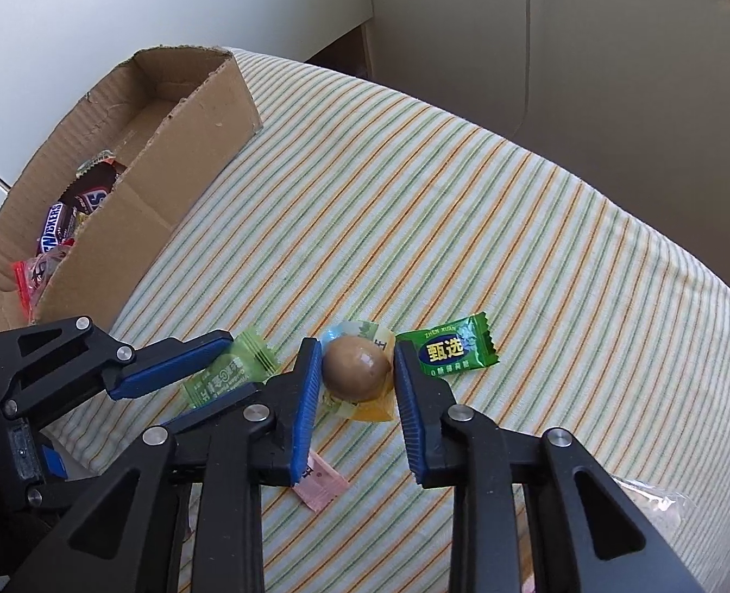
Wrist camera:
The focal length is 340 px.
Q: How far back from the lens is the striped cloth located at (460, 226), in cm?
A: 16.2 cm
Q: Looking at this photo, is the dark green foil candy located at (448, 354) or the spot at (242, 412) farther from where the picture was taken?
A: the dark green foil candy located at (448, 354)
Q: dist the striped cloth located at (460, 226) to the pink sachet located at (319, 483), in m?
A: 0.139 m
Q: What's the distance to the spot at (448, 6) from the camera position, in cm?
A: 35.4 cm
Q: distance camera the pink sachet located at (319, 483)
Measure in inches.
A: 5.1 in
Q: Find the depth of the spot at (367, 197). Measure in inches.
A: 6.8 in
